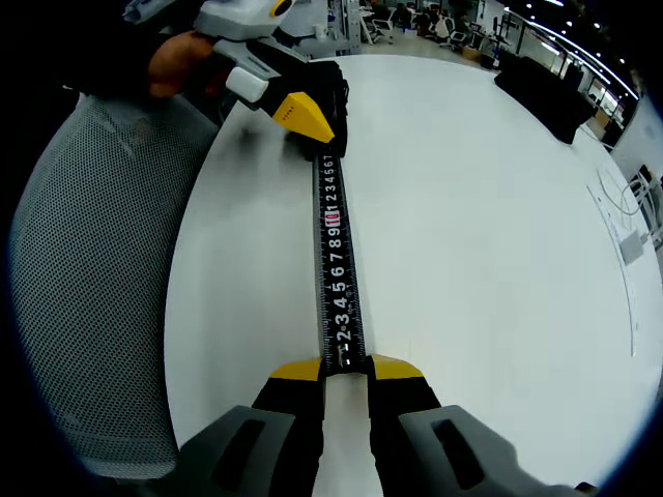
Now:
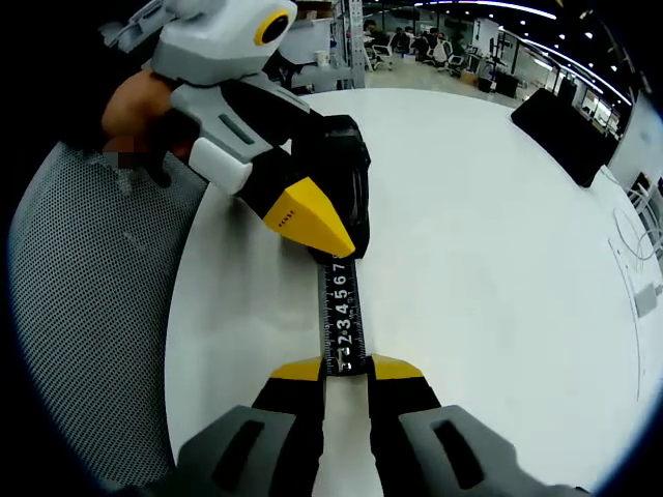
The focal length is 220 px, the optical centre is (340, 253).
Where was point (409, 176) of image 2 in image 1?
[390, 113]
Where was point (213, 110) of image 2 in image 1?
[243, 54]
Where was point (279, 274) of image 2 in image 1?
[283, 174]
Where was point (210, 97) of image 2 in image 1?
[241, 48]
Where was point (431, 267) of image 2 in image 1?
[403, 166]
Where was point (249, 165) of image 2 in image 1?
[267, 82]
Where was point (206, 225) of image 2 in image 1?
[222, 153]
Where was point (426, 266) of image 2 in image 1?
[399, 165]
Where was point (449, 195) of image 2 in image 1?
[422, 125]
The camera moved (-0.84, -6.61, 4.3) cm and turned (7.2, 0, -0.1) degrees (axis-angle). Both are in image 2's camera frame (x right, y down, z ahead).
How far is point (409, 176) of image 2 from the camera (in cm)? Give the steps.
Same point in image 1: (390, 113)
Lens distortion: too large to triangulate
Estimated depth ≈ 20.5 cm
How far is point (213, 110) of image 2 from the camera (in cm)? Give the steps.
Same point in image 1: (243, 54)
Lens distortion: too large to triangulate
Estimated depth ≈ 8.3 cm
